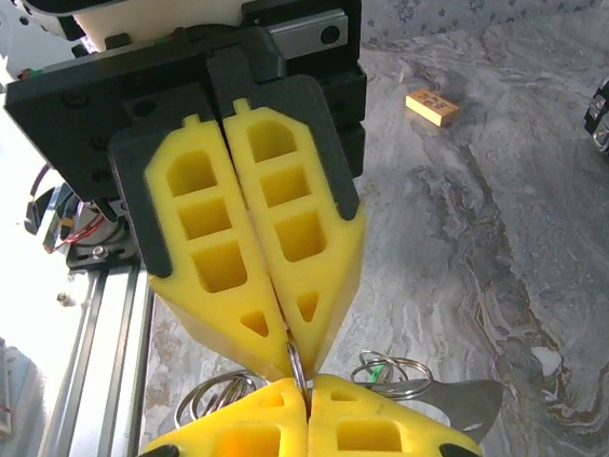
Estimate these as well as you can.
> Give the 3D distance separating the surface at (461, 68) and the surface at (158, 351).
About 20.5 inches.
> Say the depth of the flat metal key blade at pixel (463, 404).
About 10.8 inches.
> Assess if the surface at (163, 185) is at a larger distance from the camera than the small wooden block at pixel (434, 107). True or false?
False.
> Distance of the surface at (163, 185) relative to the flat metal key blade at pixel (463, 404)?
About 10.1 inches.
